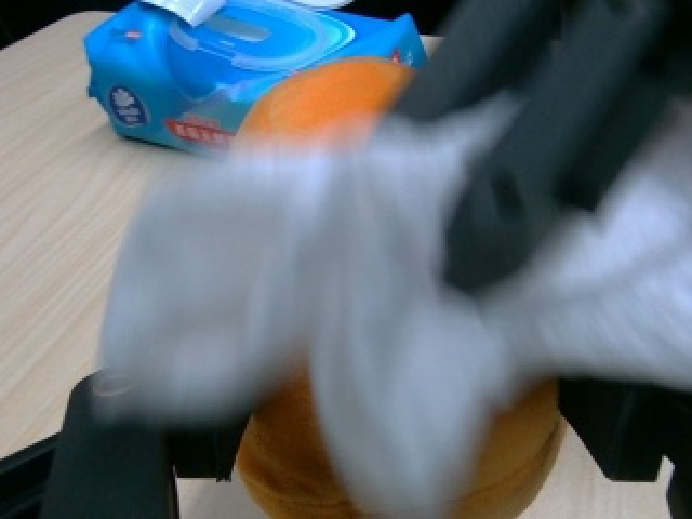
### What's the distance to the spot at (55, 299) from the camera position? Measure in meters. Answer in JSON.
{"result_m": 0.239}

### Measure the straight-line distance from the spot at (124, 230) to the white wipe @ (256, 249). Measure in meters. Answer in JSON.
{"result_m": 0.245}

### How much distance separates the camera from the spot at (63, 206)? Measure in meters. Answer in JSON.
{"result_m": 0.290}

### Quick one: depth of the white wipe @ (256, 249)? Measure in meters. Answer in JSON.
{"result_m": 0.058}

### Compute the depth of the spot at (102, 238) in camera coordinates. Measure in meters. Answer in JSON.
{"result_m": 0.267}

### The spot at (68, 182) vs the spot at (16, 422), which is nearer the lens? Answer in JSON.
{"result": "spot at (16, 422)"}

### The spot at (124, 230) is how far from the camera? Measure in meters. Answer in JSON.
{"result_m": 0.272}

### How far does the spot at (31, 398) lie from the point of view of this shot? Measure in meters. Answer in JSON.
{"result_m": 0.201}

